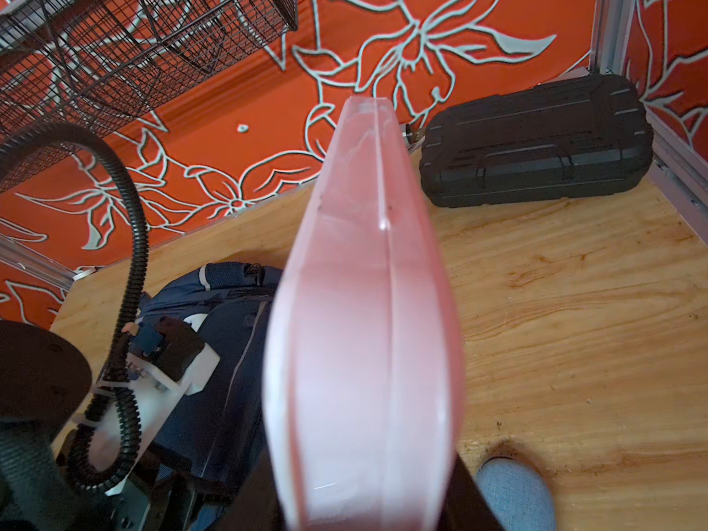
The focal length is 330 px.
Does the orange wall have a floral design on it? Yes, it does.
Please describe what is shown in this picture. A glossy pink object is held in the foreground above a wooden surface, with a dark blue bag, a black case, a wire basket and an orange patterned wall around it.
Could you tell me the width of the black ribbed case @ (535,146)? Maybe 14.1 cm.
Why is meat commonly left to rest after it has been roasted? Resting allows the meat to retain more of its juices when it is carved.
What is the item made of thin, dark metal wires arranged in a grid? It is a wire basket.
